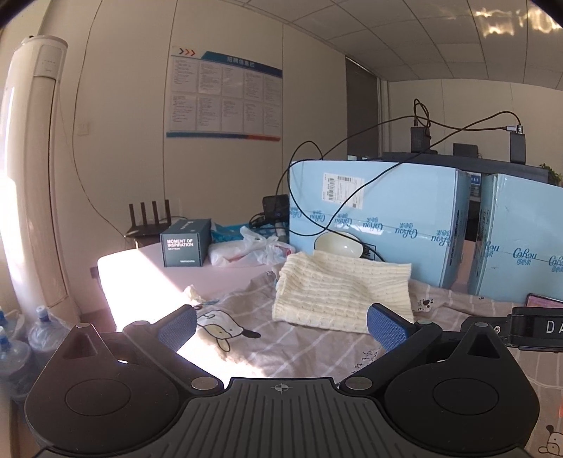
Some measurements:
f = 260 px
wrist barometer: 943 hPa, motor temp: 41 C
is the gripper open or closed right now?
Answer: It's open, with the two black fingers spread apart.
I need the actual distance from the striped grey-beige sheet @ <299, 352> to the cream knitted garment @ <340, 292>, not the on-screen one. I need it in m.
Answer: About 0.13 m.
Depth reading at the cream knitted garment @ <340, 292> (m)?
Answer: About 0.42 m.
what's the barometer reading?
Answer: The wrist barometer reads 943 hPa.
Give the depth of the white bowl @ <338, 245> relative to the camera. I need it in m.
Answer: About 0.61 m.
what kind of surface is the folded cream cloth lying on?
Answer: a bed or table with a patterned cover
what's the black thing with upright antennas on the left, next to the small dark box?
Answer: a wifi router
